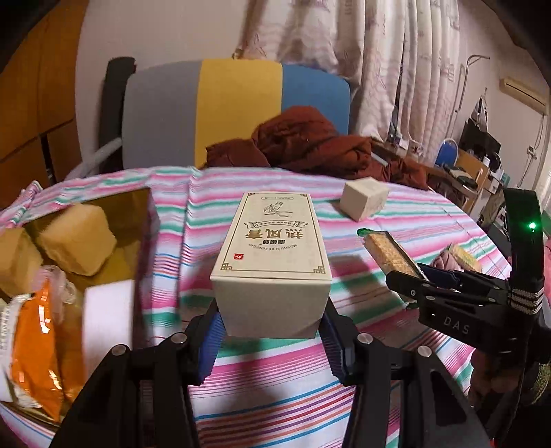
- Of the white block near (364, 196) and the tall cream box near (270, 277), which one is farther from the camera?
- the white block
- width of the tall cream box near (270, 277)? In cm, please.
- ~5 cm
